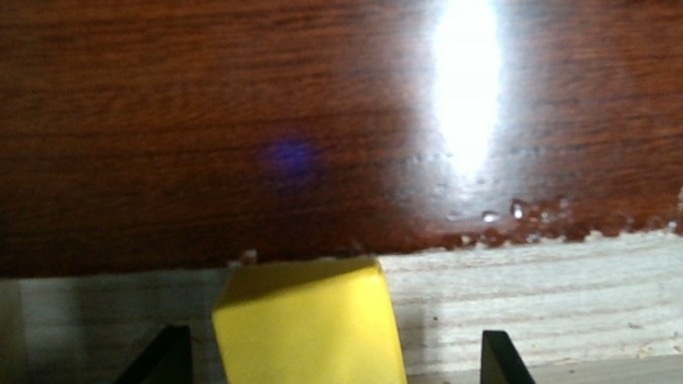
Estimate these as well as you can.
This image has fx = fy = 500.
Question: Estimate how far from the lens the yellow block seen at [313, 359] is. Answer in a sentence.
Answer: Measured from the camera, the yellow block seen at [313, 359] is 14.0 centimeters away.

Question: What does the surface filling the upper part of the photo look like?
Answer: It is a shiny, dark reddish-brown surface with a wood grain.

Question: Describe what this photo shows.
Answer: A yellow block sits at the bottom of the view, between two dark gripper fingers. Above it is a glossy dark brown wood-grain surface with a bright reflection and a chipped edge. Below that edge is a paler surface with a wood-like grain.

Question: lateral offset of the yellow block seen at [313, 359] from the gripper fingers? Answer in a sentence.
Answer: The side-to-side move that centers the gripper on the yellow block seen at [313, 359] is 0.7 centimeters to the left.

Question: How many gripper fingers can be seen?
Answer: Two

